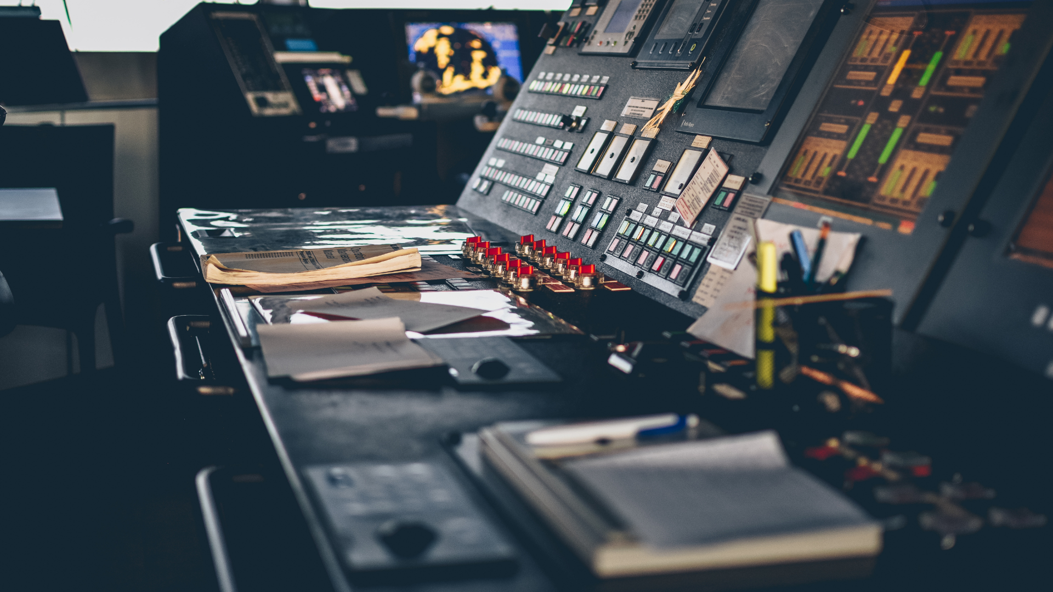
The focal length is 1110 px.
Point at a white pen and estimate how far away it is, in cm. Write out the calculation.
Position in the image: (605, 430)
Endpoints: (526, 438), (697, 417)
Size in the image = √((697 - 526)² + (438 - 417)²) = 172 px
Physical size ≈ 13.2 cm
Distance from the camera = focal length × physical size / size in the image = 1110 × 13.2 / 172 = 85.2 cm
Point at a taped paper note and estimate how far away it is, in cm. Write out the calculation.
Position in the image: (701, 187)
Endpoints: (684, 222), (719, 155)
Size in the image = √((719 - 684)² + (222 - 155)²) = 76 px
Physical size ≈ 9.4 cm
Distance from the camera = focal length × physical size / size in the image = 1110 × 9.4 / 76 = 137.3 cm
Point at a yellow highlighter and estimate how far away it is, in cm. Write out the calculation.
Position in the image: (765, 315)
Endpoints: (765, 389), (766, 242)
Size in the image = √((766 - 765)² + (389 - 242)²) = 147 px
Physical size ≈ 13.0 cm
Distance from the camera = focal length × physical size / size in the image = 1110 × 13.0 / 147 = 98.2 cm
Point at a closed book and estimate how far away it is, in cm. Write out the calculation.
Position in the image: (684, 505)
Endpoints: (486, 457), (881, 530)
Size in the image = √((881 - 486)² + (530 - 457)²) = 402 px
Physical size ≈ 27.3 cm
Distance from the camera = focal length × physical size / size in the image = 1110 × 27.3 / 402 = 75.4 cm
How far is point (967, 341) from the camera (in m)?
0.983
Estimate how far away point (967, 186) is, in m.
1.013
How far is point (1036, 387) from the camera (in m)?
0.916
